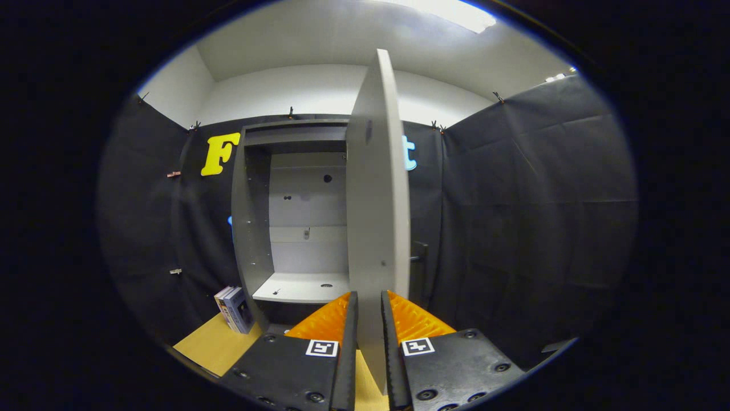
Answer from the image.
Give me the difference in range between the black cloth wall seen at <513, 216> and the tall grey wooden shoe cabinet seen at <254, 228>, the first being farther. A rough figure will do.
132 mm

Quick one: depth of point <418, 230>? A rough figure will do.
1134 mm

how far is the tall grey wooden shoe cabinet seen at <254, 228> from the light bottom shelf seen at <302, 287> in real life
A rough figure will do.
297 mm

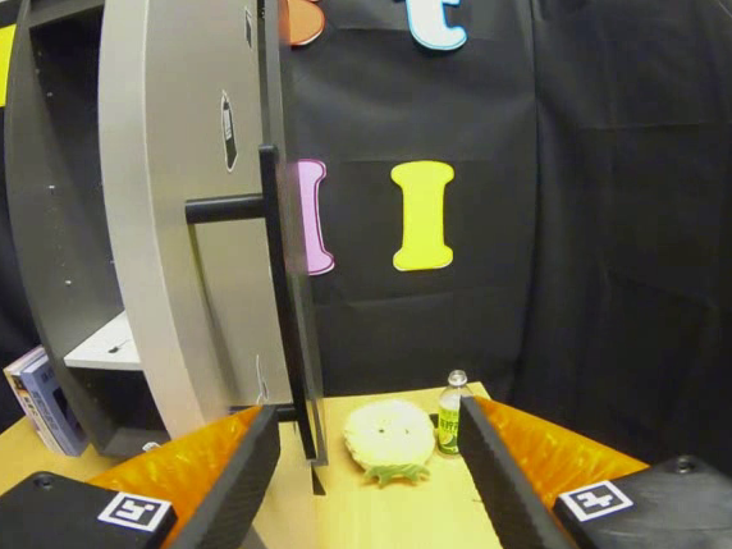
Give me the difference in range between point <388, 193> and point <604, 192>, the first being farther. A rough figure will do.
170 mm

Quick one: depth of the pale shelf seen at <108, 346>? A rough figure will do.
548 mm

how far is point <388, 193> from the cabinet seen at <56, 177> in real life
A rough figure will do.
731 mm

